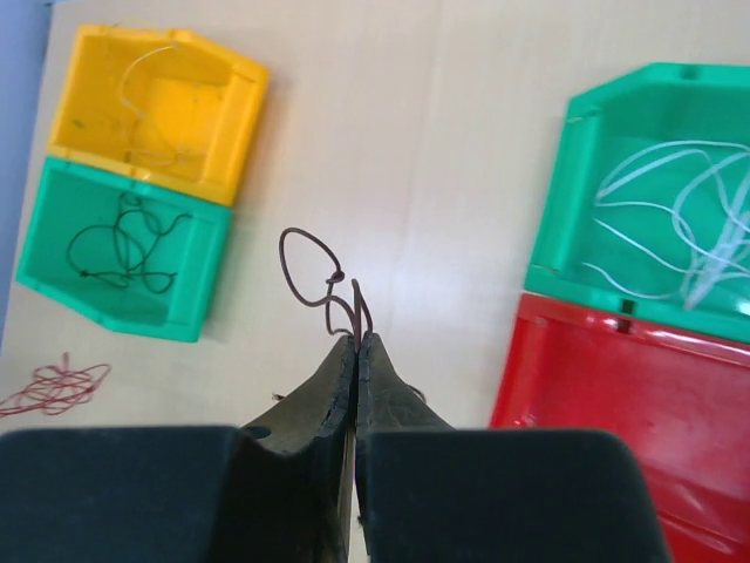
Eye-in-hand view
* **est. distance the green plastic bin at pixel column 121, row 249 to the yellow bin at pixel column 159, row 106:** 14.9 centimetres
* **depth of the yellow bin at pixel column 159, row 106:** 46.0 centimetres
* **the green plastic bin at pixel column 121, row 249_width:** 11.8 centimetres
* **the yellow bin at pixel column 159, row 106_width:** 11.8 centimetres
